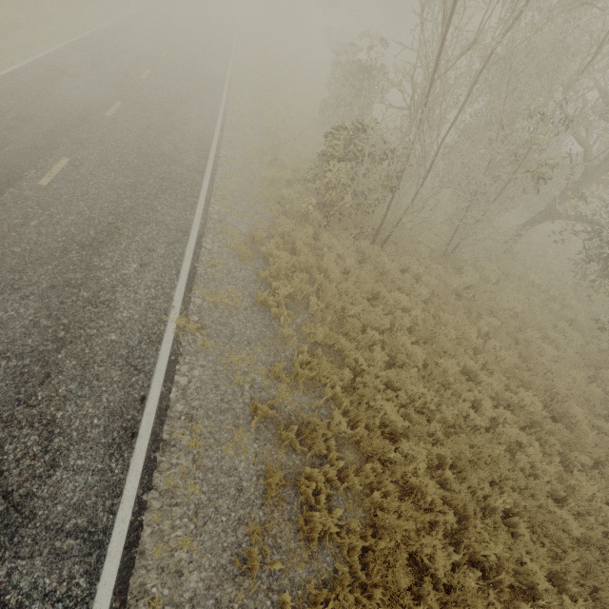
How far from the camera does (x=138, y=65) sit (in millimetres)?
15023

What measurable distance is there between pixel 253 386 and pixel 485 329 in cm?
761

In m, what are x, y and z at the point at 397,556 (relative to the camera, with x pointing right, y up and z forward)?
(1.45, -3.93, 4.75)

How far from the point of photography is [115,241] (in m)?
7.08

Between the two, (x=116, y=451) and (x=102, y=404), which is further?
(x=102, y=404)

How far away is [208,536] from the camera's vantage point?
4.32m

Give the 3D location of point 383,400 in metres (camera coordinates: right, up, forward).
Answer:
(1.74, -2.12, 6.74)

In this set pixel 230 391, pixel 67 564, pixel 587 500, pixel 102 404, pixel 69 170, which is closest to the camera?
pixel 67 564

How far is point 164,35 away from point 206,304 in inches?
914

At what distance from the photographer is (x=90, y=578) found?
3602 mm

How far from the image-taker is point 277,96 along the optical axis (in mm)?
19047

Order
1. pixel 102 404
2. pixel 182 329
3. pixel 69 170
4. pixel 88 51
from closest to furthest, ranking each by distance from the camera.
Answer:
pixel 102 404 < pixel 182 329 < pixel 69 170 < pixel 88 51

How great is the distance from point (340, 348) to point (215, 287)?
338 centimetres

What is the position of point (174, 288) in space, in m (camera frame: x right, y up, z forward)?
(-2.91, 0.35, 6.81)

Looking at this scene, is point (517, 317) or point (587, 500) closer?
point (587, 500)

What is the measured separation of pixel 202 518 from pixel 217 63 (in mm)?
25029

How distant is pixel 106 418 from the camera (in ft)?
15.4

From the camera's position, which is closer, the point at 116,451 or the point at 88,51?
the point at 116,451

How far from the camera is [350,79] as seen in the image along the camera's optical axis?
14.0 meters

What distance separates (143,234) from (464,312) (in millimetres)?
9885

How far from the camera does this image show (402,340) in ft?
25.1

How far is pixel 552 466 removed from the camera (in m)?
6.96
